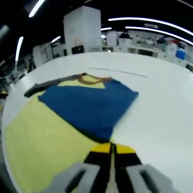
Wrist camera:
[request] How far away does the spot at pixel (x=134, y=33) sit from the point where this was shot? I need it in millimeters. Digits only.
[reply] 4567
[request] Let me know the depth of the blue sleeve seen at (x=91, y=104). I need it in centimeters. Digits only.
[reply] 18.8
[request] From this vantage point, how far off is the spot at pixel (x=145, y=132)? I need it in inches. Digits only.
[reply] 4.6
